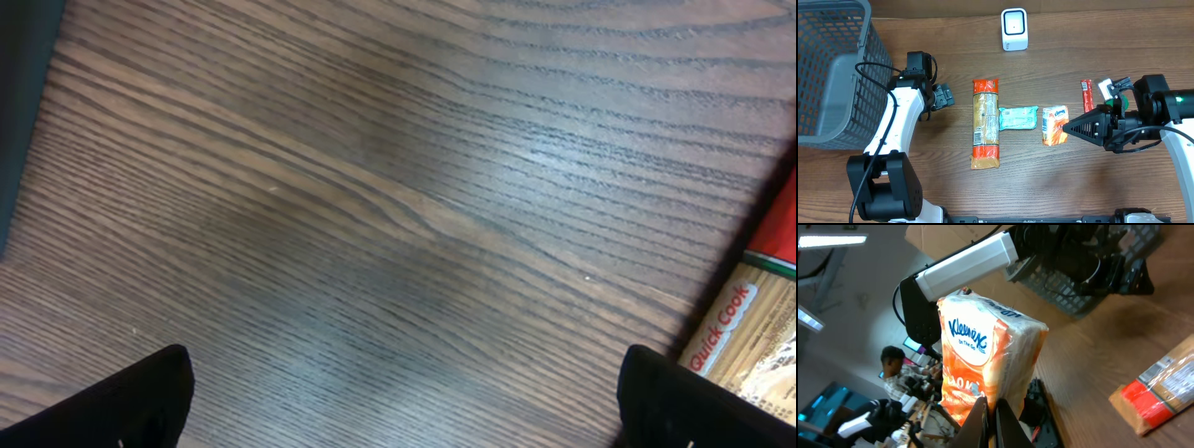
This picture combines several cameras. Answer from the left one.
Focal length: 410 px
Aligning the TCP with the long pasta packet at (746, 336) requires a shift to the right.
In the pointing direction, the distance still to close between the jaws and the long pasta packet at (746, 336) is 49 mm.
